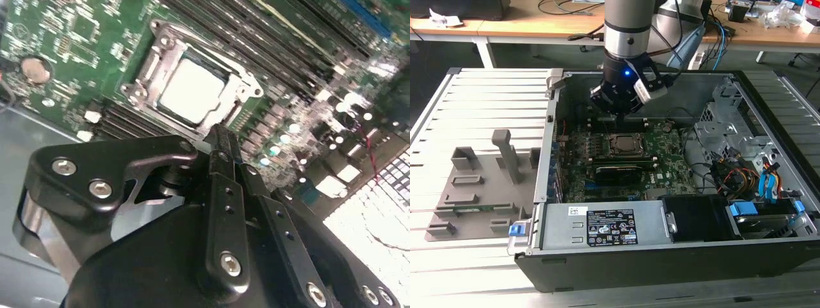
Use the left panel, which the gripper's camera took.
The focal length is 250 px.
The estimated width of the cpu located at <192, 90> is 4 centimeters.
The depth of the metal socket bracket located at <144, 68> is 20 centimeters.
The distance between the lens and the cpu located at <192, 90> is 20 centimeters.
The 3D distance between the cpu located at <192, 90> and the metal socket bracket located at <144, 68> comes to 4 centimeters.
